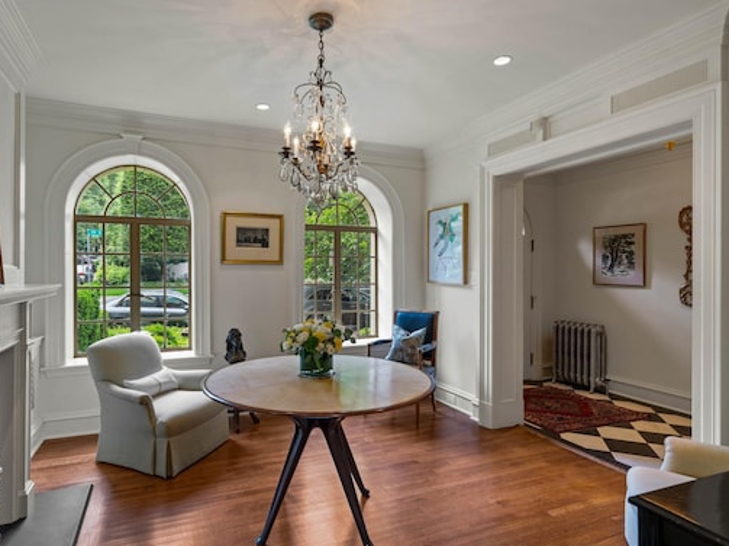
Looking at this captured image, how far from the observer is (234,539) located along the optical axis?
7.09 feet

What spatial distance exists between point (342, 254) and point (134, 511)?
3208 millimetres

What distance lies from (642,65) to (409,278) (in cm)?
276

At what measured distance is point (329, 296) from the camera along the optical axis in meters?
4.86

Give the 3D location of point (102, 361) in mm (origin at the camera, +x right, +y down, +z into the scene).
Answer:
(-1869, 629, 2912)

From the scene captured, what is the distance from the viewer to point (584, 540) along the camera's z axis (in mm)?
2288

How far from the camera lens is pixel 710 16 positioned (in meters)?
2.38

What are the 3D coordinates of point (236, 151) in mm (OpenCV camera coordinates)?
(-1251, -1183, 4099)

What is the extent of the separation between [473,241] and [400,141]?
4.36ft

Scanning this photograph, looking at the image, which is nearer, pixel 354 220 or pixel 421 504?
pixel 421 504

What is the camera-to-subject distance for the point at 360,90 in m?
3.21

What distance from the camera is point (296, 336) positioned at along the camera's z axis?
2451 mm

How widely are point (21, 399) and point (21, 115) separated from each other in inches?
68.8

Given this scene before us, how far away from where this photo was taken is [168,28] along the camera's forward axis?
2.30 metres

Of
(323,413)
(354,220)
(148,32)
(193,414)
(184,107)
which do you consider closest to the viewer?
(323,413)

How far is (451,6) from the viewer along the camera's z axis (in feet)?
7.23

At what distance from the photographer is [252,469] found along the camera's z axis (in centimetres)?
293

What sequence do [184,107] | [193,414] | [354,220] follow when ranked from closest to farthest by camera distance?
[193,414], [184,107], [354,220]

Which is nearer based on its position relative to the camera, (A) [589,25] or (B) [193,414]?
(A) [589,25]

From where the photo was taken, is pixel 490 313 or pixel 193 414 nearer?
pixel 193 414

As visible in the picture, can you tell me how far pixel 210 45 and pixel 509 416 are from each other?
12.3 feet

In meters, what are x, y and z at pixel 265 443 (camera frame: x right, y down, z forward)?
(-0.80, 1.38, 3.40)

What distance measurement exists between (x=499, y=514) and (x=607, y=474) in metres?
1.05
